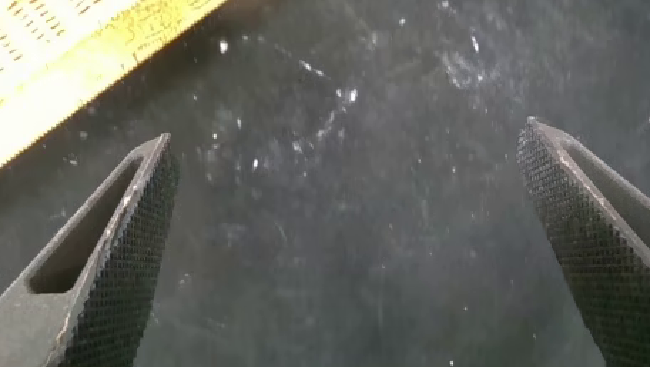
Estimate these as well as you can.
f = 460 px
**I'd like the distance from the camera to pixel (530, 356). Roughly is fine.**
12 inches

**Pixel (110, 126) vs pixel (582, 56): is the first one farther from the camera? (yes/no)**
No

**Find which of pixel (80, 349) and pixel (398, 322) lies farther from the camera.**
Pixel (398, 322)

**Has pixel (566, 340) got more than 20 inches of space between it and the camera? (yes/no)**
No

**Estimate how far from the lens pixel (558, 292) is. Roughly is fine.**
12 inches

